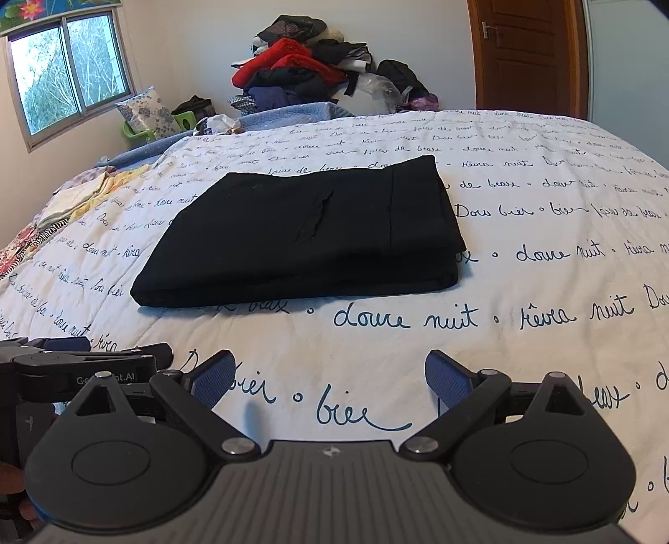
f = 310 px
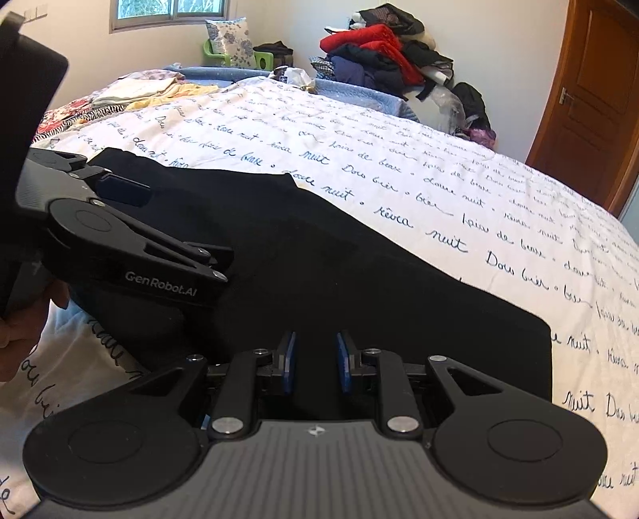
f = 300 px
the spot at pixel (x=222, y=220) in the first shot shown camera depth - 27.9 cm.
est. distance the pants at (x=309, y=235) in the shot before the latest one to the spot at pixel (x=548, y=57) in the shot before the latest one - 260.5 cm.
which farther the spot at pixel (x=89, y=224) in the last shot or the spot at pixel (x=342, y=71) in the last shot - The spot at pixel (x=342, y=71) in the last shot.
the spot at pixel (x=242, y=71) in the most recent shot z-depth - 113.6 cm.
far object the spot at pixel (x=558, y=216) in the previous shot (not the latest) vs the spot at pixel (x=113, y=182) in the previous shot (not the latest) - The spot at pixel (x=113, y=182) in the previous shot (not the latest).
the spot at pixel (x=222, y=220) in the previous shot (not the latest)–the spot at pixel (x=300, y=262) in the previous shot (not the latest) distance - 11.7 cm.
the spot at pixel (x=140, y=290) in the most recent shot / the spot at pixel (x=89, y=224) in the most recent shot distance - 4.3 cm.
